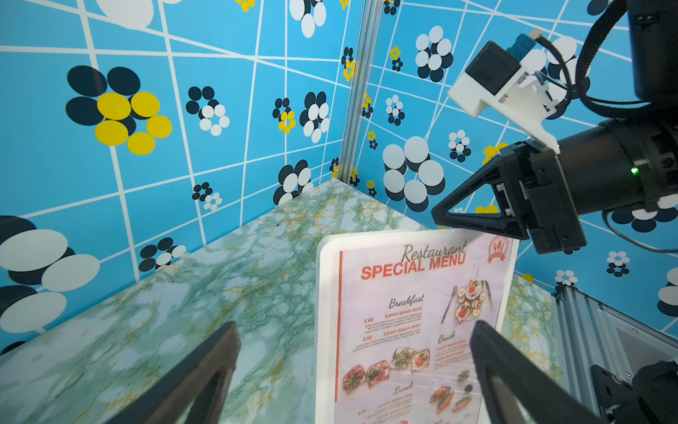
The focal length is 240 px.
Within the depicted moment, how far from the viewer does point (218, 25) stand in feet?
1.213

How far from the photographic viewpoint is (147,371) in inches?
12.96

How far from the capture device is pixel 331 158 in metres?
0.797

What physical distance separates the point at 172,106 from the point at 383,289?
0.402m

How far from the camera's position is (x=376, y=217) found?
0.727 m

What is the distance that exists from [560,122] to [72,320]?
3.156 ft

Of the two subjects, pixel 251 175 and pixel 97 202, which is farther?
pixel 251 175

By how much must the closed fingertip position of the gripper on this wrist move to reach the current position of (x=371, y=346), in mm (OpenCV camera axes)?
(20, 78, 127)

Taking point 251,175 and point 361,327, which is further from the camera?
point 251,175

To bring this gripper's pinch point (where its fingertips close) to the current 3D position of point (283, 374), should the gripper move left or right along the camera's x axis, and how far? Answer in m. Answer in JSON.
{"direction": "left", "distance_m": 0.101}

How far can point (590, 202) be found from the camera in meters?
0.168

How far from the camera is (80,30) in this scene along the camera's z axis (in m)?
0.264

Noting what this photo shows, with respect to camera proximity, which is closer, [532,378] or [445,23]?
[532,378]

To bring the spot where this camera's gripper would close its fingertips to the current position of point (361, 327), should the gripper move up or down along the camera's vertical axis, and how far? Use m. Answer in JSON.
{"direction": "down", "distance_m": 0.057}

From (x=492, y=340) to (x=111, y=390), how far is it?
1.515ft

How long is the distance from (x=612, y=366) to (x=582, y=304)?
0.155 metres

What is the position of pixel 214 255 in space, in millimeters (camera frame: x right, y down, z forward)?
(-286, 111, 500)

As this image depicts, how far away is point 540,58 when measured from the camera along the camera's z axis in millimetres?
503

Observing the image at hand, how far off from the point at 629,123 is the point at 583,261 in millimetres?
636

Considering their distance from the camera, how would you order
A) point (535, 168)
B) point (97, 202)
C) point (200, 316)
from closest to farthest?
1. point (535, 168)
2. point (97, 202)
3. point (200, 316)

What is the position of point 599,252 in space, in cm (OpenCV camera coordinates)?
(61.2, 12.4, 58.1)

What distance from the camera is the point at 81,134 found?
29.9 cm

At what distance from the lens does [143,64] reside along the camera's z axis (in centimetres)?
31.9

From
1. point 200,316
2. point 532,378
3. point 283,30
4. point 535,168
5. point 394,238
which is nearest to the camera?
point 532,378

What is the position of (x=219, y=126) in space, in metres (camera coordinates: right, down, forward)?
(-0.244, -0.127, 0.442)

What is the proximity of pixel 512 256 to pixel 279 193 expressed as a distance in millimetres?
554

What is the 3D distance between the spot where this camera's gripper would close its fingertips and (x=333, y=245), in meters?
0.091
